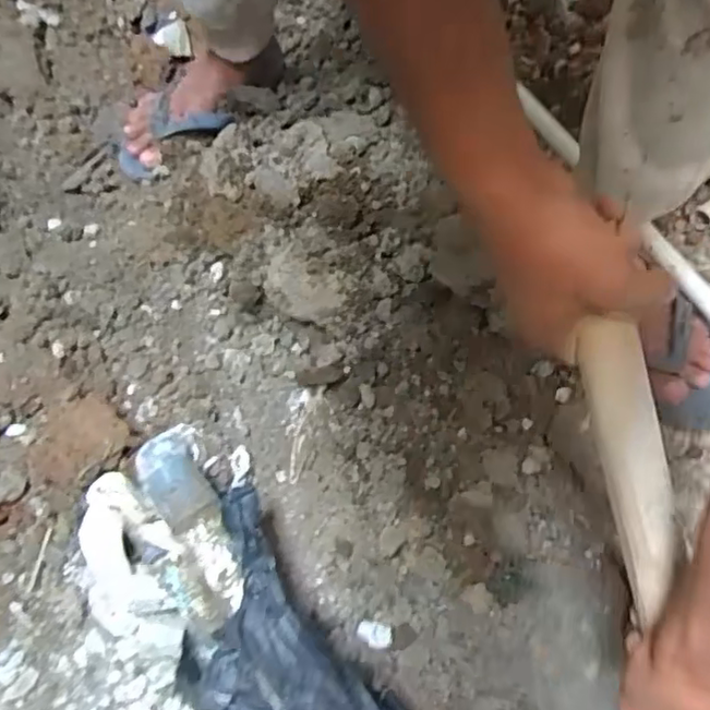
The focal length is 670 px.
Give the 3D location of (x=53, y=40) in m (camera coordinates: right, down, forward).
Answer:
(-0.412, -0.429, 0.964)

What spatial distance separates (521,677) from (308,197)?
1.869 feet

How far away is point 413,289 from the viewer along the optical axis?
0.78m

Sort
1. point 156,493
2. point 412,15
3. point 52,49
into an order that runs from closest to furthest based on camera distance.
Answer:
1. point 412,15
2. point 156,493
3. point 52,49

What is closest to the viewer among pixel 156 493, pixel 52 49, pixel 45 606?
pixel 156 493

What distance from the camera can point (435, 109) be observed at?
0.32m

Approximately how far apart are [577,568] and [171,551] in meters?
0.40

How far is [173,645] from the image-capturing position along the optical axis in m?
0.66

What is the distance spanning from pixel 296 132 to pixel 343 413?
341 millimetres

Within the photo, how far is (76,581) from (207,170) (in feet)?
1.62

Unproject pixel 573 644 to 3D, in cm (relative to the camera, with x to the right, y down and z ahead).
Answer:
(21.3, 28.3, 63.9)

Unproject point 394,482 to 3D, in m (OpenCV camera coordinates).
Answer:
(0.043, 0.141, 0.735)

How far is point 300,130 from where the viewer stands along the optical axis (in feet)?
2.69

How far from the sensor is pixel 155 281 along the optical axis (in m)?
0.77

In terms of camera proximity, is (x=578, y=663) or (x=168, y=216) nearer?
(x=578, y=663)

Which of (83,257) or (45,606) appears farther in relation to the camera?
(83,257)

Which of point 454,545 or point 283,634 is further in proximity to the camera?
point 454,545

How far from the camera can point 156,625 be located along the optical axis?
2.176ft

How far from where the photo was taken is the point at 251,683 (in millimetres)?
563

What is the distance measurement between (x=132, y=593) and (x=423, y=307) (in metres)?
0.43

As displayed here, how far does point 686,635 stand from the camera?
327 mm

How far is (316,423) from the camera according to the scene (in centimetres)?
73.1

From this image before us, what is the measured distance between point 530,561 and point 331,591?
21.0cm
